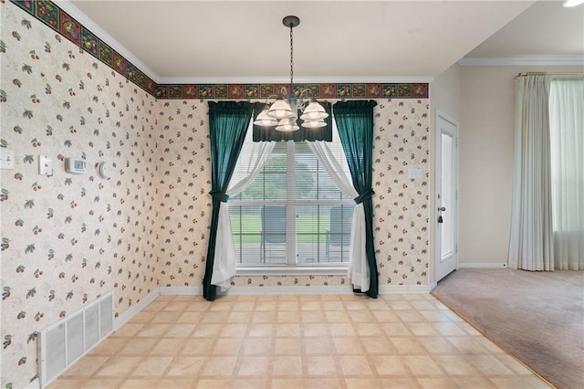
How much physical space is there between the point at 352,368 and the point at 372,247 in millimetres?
1569

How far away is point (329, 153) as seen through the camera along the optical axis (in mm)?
3469

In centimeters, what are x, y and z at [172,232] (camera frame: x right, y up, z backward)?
(-146, -46, -348)

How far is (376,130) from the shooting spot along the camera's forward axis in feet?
11.4

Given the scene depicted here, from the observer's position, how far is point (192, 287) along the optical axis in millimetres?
3492

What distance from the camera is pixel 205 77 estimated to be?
340 cm

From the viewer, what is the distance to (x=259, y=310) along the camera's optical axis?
10.1 feet

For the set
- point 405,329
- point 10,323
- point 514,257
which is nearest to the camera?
point 10,323

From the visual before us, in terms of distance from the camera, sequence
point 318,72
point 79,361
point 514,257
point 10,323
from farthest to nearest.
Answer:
point 514,257
point 318,72
point 79,361
point 10,323

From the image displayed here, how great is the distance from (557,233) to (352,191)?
3214 millimetres

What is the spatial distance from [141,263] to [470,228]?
4.47 metres

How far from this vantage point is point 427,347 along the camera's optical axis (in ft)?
7.61

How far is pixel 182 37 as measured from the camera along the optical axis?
8.24ft

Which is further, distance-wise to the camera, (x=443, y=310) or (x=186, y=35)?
(x=443, y=310)

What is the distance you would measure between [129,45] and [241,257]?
2540 mm

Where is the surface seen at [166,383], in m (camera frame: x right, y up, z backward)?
(-0.84, -1.27, -1.91)

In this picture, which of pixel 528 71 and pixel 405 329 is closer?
pixel 405 329

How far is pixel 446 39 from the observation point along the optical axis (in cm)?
254

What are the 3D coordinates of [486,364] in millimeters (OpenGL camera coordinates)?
(1424, -1244, -2080)

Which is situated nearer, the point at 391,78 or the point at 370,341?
the point at 370,341

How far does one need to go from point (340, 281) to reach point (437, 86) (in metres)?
2.75

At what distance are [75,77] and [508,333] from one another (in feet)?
13.5

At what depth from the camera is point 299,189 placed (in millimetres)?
3562
